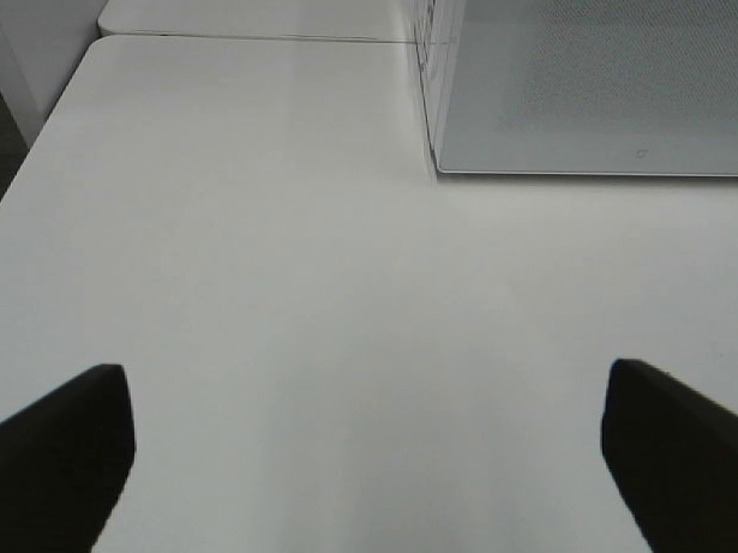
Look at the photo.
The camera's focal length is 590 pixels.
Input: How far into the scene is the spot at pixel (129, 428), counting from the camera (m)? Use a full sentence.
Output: From the lens, the spot at pixel (129, 428) is about 0.121 metres away.
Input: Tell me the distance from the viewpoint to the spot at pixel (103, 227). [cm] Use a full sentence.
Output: The spot at pixel (103, 227) appears at a camera distance of 47.6 centimetres.
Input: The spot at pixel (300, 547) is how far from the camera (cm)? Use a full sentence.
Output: The range from the camera to the spot at pixel (300, 547) is 33.5 centimetres.
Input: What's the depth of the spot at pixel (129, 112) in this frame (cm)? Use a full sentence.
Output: The range from the camera to the spot at pixel (129, 112) is 57.0 centimetres.
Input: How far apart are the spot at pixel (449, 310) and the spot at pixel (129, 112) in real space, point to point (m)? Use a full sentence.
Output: The segment joining the spot at pixel (449, 310) and the spot at pixel (129, 112) has a length of 0.369 metres.
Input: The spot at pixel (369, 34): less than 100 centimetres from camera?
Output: yes
